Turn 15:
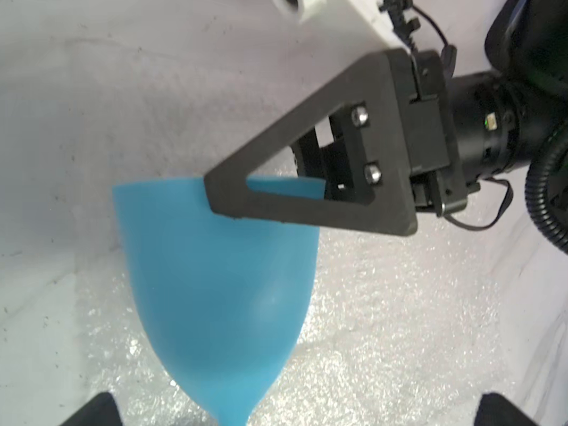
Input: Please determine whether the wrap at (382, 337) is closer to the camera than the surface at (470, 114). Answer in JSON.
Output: {"value": false}
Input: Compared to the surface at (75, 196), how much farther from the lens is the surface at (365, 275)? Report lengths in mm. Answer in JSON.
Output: {"value_mm": 89}
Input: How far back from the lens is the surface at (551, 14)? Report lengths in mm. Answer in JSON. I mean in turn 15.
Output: {"value_mm": 140}
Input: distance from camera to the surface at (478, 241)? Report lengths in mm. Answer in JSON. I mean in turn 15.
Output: {"value_mm": 397}
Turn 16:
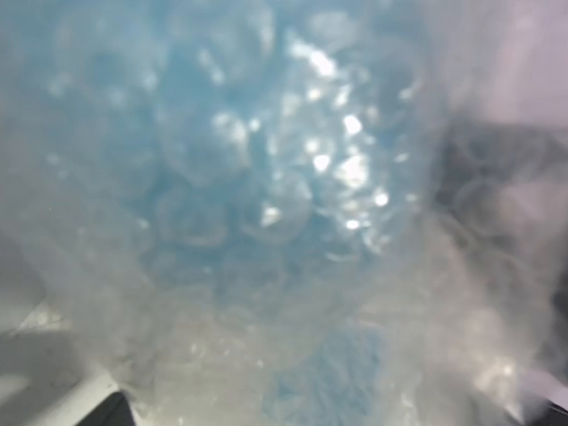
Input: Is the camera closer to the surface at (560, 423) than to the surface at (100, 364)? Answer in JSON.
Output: {"value": false}
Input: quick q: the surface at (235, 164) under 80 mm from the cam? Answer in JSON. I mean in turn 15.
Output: {"value": false}
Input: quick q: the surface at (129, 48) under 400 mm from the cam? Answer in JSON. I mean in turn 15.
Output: {"value": true}
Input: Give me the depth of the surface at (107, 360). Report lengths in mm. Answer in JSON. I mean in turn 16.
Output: {"value_mm": 112}
